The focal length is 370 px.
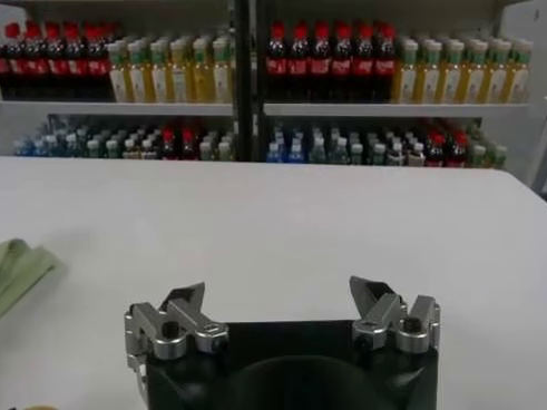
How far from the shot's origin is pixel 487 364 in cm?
29.3

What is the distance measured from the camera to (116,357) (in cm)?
29.4

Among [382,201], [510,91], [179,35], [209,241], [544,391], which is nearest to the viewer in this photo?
[544,391]

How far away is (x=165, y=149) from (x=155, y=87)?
8.75 inches

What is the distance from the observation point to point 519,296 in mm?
358

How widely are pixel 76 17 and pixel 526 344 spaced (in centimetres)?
178.4

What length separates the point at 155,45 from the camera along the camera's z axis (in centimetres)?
124.7

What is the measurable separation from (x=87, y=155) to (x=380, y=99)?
43.78 inches

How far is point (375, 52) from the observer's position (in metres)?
1.219

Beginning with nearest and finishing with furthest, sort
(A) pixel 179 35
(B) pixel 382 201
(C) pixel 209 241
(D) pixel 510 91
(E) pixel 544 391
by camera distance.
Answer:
(E) pixel 544 391
(C) pixel 209 241
(B) pixel 382 201
(D) pixel 510 91
(A) pixel 179 35

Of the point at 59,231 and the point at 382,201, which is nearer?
the point at 59,231

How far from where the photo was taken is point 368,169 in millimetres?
603

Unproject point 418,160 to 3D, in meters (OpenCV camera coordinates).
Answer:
(0.520, -0.158, 1.330)

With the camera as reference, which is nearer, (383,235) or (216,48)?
(383,235)

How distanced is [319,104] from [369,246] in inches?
36.06

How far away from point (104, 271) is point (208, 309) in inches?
5.06

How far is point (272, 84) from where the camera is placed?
126.9cm

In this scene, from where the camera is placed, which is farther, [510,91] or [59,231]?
[510,91]

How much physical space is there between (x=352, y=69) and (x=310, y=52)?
0.499 ft

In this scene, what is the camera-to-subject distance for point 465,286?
370 millimetres

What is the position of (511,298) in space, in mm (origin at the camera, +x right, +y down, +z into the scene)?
(232, 91, 358)

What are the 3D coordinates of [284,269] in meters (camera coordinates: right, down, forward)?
(0.012, 0.068, 0.392)

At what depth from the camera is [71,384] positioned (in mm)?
272
